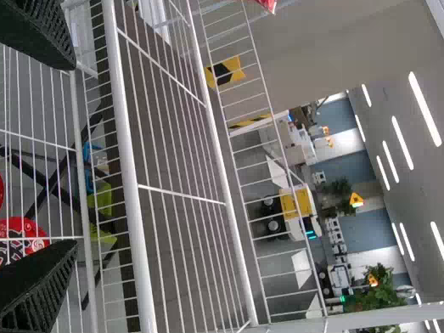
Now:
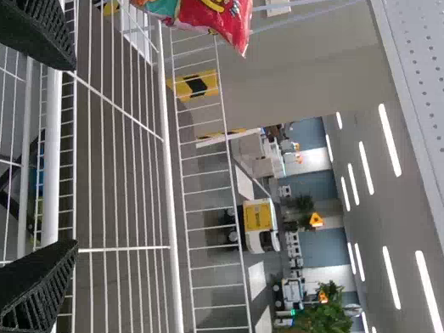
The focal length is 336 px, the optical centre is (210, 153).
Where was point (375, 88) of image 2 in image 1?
[404, 52]
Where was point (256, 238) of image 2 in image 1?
[297, 225]
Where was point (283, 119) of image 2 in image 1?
[312, 96]
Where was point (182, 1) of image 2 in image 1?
out of view
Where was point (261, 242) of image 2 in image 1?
[302, 229]
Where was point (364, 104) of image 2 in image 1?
[394, 70]
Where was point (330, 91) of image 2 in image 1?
[356, 61]
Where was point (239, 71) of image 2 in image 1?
[262, 53]
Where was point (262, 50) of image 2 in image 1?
[282, 29]
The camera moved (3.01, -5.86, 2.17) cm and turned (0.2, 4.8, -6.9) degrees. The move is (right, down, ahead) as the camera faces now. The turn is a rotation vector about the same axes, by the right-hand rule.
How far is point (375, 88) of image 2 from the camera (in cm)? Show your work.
Same point in image 1: (404, 52)
Lens distortion: small
With the camera's turn undone = (404, 52) rotated by (-0.2, -4.8, 6.9) degrees = (378, 79)
Shift in y = 79 - 88 = -9 px, too small to triangulate
Depth: about 193.6 cm
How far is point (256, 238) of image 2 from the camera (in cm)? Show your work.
Same point in image 1: (297, 225)
Lens distortion: small
With the camera's turn undone = (297, 225) rotated by (-0.2, -4.8, 6.9) degrees = (259, 233)
Shift in y = 233 - 238 = -5 px, too small to triangulate
Depth: about 459.9 cm
